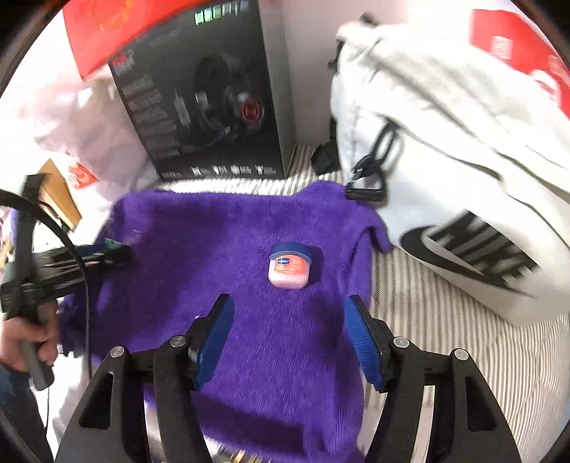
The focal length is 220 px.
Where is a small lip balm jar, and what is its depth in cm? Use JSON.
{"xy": [289, 259], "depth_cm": 17.8}
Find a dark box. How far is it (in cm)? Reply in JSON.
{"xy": [205, 86], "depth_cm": 17.5}
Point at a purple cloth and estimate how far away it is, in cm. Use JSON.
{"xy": [284, 394], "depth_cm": 13.4}
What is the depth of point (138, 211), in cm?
24.6
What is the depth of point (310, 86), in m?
0.24
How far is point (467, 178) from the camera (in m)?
0.10
